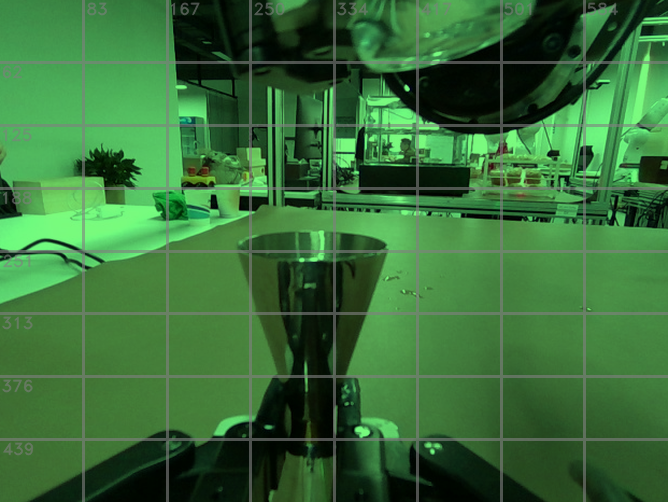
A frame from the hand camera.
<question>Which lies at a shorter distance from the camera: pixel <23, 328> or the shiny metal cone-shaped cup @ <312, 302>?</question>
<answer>the shiny metal cone-shaped cup @ <312, 302></answer>
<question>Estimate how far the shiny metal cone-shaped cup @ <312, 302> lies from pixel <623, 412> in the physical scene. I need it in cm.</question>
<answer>30.3 cm</answer>
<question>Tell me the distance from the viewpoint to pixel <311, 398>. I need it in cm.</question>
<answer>12.9 cm</answer>
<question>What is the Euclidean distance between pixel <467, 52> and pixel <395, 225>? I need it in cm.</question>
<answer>87.2 cm</answer>
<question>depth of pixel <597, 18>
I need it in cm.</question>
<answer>22.1 cm</answer>
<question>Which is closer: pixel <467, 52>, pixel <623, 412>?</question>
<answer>pixel <467, 52></answer>
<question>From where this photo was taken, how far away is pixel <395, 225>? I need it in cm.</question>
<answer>105.5 cm</answer>
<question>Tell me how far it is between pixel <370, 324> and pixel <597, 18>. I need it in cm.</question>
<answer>32.1 cm</answer>
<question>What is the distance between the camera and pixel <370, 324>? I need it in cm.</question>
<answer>44.7 cm</answer>
